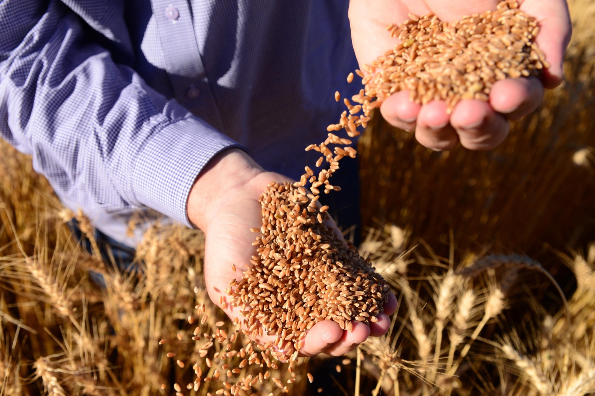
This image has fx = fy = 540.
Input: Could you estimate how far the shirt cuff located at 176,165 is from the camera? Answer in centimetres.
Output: 41.7 centimetres.
